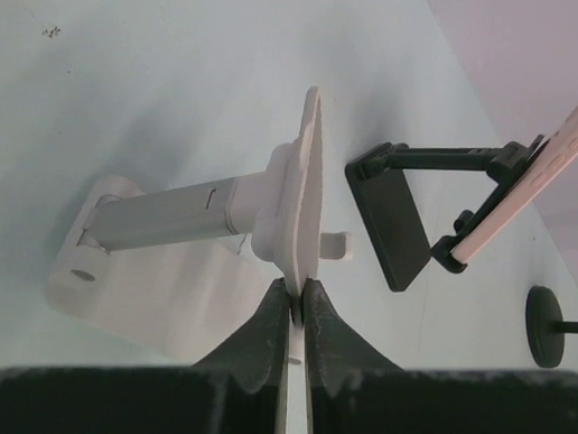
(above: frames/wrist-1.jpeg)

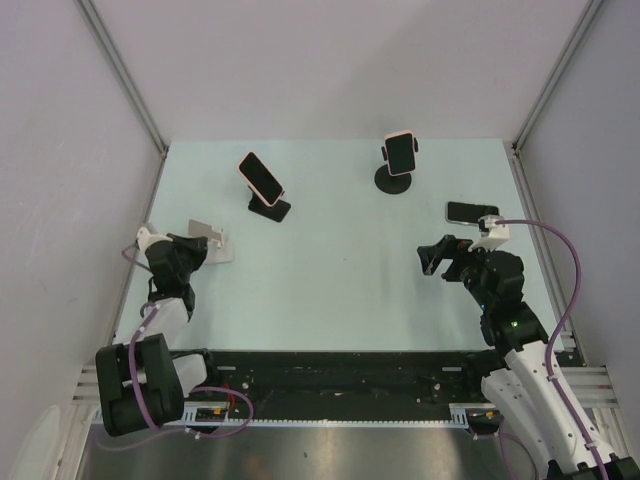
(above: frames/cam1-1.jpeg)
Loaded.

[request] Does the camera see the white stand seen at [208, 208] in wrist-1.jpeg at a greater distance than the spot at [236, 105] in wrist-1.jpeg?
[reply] nope
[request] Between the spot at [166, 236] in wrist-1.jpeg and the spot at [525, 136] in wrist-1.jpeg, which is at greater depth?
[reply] the spot at [525, 136] in wrist-1.jpeg
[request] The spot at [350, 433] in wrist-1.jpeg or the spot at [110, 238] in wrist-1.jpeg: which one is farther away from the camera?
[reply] the spot at [110, 238] in wrist-1.jpeg
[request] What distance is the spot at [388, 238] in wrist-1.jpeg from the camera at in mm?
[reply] 354mm
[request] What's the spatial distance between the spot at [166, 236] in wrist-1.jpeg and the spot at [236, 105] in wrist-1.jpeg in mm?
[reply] 138mm
